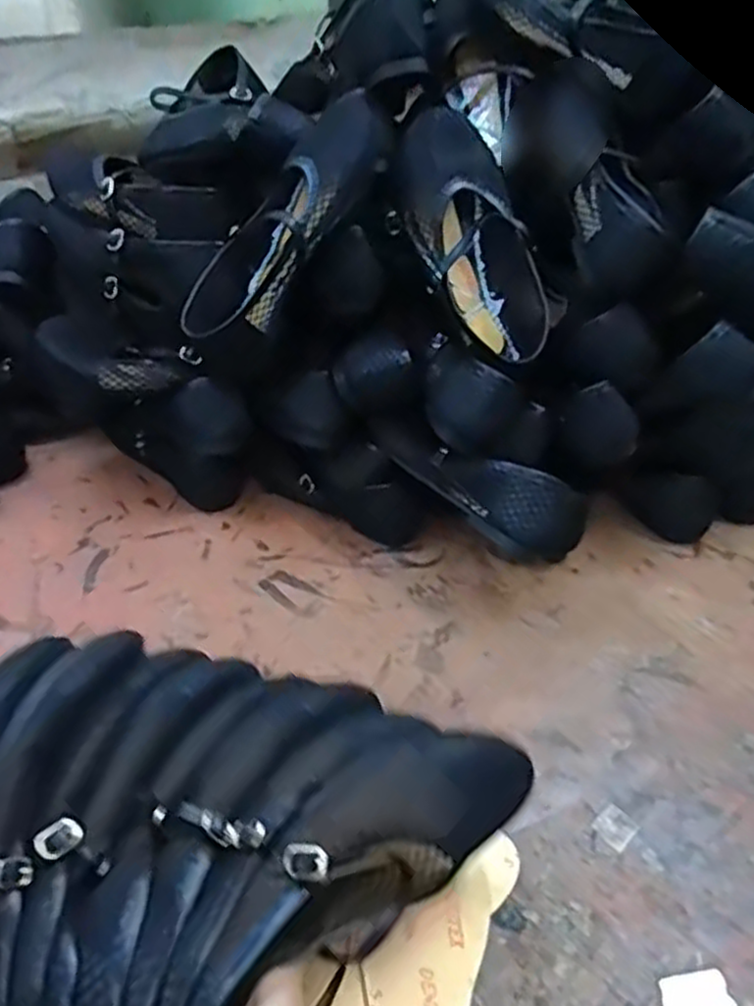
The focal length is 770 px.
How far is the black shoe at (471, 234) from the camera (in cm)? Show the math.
Opposite edges: (417, 113), (521, 365)
Actual size parallel to the image plane ~ 24.3 cm
Size in the image = sqrt((521 - 417)**2 + (365 - 113)**2) = 273 px
Depth = focal length * actual size / size in the image = 770 * 24.3 / 273 = 68.5 cm
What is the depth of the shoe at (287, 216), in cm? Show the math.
Opposite edges: (369, 97), (193, 341)
Actual size parallel to the image plane ~ 25.1 cm
Size in the image = sqrt((369 - 193)**2 + (341 - 97)**2) = 301 px
Depth = focal length * actual size / size in the image = 770 * 25.1 / 301 = 64.2 cm
